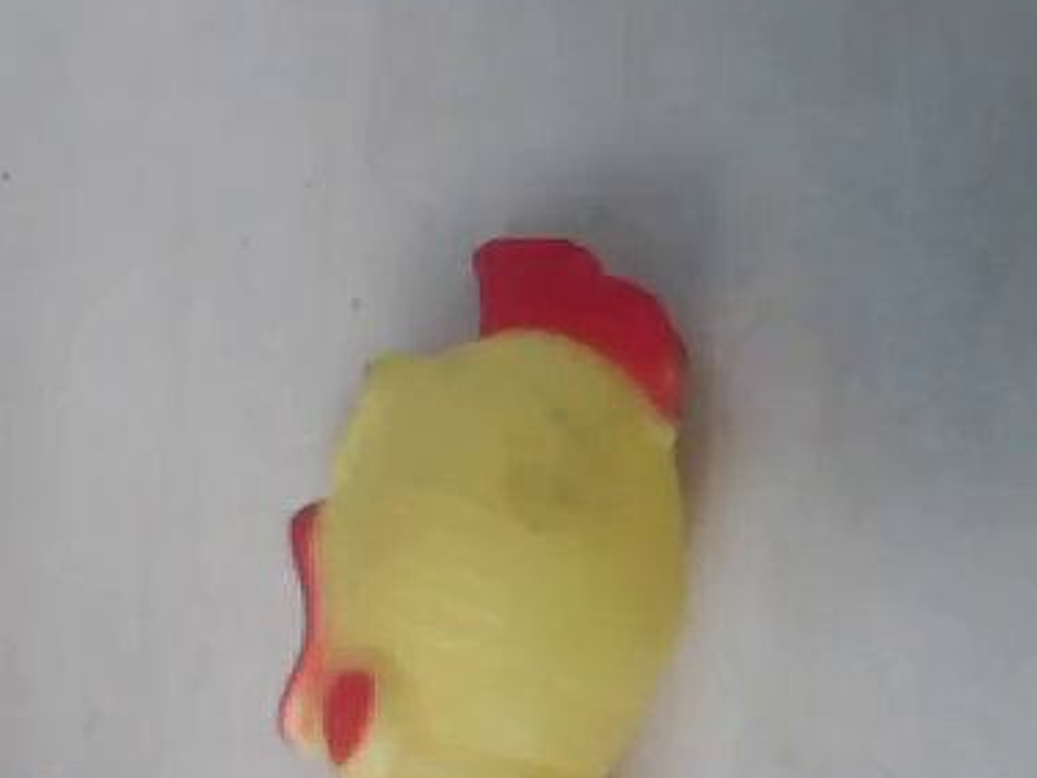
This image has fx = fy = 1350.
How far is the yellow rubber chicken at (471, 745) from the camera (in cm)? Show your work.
Real span ≈ 3.8 cm
Edge pixels: (289, 734), (619, 754)
Apparent span = √((619 − 289)² + (754 − 734)²) = 331 px
Distance = focal length × real span ÷ apparent span = 1350 × 3.8 ÷ 331 = 15.5 cm
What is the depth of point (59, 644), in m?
0.216
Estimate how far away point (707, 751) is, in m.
0.169
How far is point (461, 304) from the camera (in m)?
0.189
